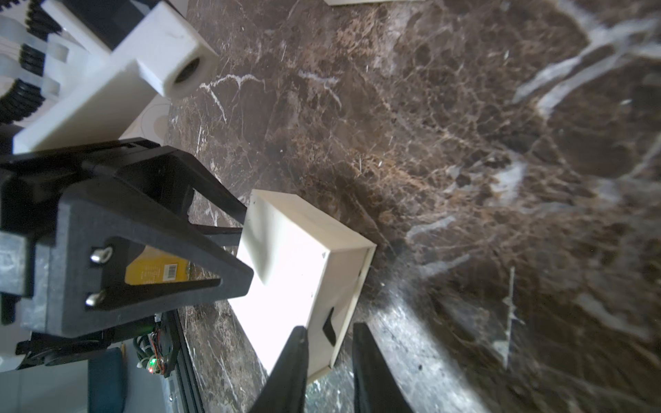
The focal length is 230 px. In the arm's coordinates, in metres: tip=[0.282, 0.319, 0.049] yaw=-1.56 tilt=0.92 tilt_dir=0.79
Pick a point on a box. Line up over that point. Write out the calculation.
Box: pixel (308, 258)
Spot straight below the gripper: (379, 315)
Offset right in the image ≈ -0.015 m
Offset up in the image ≈ 0.028 m
Image right, in the arm's axes = (cos(yaw), sin(yaw)) = (cos(-1.56), sin(-1.56)) = (0.011, -1.000)
Image up, in the arm's axes = (-sin(yaw), cos(yaw)) = (1.000, 0.011)
Move = offset right × image right + offset up × image up = -0.015 × (0.011, -1.000) + 0.028 × (1.000, 0.011) = (0.028, 0.015) m
Target = tip + move = (0.282, 0.319) + (0.028, 0.015) = (0.310, 0.334) m
Length of the move = √(0.028² + 0.015²) = 0.032 m
Lined up to begin with (within 0.02 m)? 0.032 ≥ 0.02, so no
